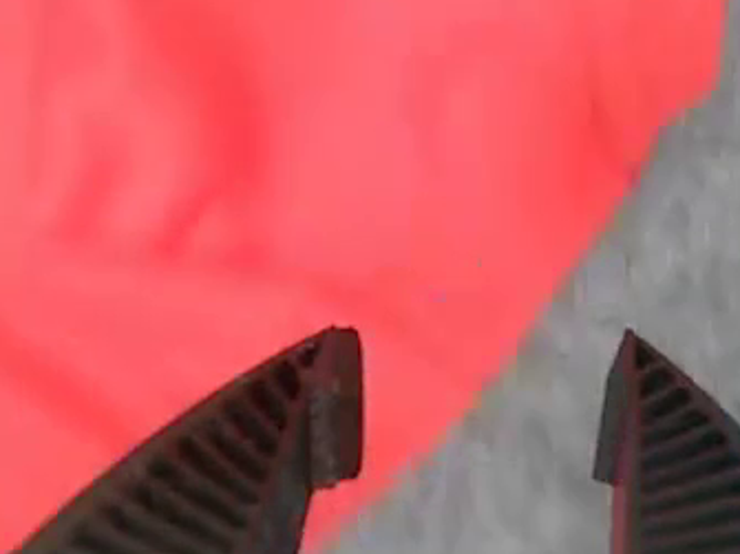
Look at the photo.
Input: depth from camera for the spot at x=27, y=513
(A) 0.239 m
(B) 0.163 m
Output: A
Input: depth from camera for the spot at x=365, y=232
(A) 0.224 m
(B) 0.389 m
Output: A
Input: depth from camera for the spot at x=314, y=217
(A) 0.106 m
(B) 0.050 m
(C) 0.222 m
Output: C
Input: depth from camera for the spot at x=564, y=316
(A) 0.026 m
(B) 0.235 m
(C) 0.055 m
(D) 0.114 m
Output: B
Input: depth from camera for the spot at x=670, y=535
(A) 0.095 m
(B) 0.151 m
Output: A
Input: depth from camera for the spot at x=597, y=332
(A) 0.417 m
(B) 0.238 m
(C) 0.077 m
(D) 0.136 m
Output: B
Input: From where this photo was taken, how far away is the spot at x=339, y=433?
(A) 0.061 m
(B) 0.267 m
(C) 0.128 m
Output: C
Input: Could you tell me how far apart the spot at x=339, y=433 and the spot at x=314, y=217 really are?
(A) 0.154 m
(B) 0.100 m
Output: B
